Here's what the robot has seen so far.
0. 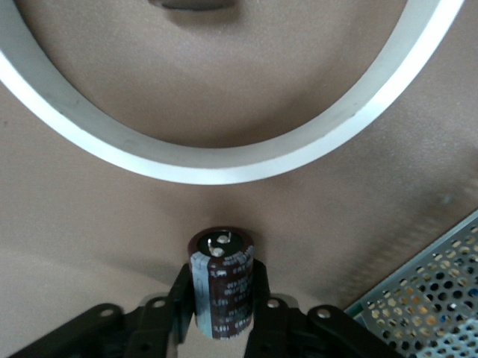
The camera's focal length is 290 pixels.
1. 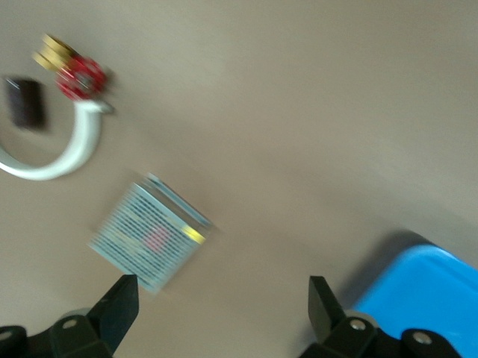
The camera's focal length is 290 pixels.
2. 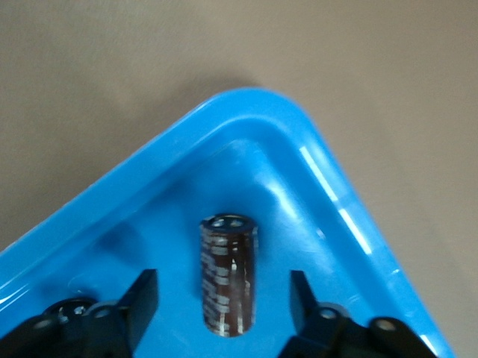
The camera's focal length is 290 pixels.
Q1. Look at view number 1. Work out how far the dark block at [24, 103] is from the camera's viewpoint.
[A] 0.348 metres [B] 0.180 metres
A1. A

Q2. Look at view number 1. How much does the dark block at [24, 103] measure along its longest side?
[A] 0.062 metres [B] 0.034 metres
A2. A

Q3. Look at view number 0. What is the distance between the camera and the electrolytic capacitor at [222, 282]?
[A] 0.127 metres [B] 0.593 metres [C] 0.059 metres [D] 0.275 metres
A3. A

